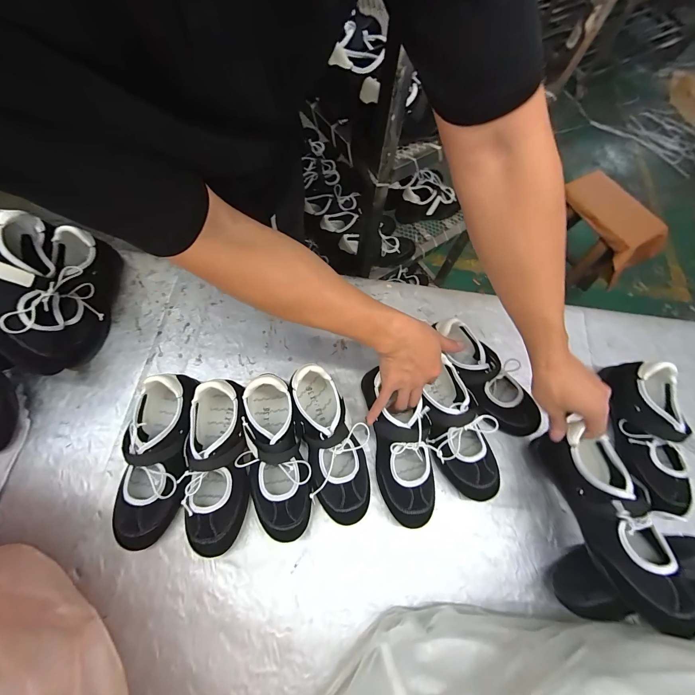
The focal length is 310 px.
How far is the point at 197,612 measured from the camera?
424 millimetres

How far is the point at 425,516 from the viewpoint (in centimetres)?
44.6

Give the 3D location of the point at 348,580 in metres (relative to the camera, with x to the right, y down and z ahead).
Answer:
(0.001, 0.334, 0.448)

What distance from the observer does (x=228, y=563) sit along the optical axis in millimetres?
446

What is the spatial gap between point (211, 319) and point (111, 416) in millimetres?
225

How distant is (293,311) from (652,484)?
59.2 cm

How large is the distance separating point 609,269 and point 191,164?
141.1 cm

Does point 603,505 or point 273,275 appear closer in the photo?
point 273,275

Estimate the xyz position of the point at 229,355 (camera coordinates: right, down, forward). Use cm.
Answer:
(-21.2, 1.5, 56.1)

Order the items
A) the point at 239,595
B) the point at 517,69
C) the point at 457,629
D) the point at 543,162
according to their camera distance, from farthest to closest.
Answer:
the point at 239,595 → the point at 457,629 → the point at 543,162 → the point at 517,69

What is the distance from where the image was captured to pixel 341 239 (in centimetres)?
82.0

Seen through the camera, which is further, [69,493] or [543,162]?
[69,493]

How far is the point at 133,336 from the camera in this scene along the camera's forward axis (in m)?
0.569

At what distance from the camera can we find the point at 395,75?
15.97 inches

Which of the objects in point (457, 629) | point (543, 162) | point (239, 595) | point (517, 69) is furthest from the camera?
point (239, 595)

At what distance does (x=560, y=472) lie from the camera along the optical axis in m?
0.427

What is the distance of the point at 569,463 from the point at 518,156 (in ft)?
1.248

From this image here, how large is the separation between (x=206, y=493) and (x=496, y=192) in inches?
21.05

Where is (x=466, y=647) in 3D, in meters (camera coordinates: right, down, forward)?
(0.132, 0.333, 0.347)

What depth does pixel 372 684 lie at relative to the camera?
346mm

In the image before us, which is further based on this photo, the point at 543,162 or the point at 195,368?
the point at 195,368

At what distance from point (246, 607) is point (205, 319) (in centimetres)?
45.7

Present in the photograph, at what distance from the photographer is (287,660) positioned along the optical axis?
40.8cm
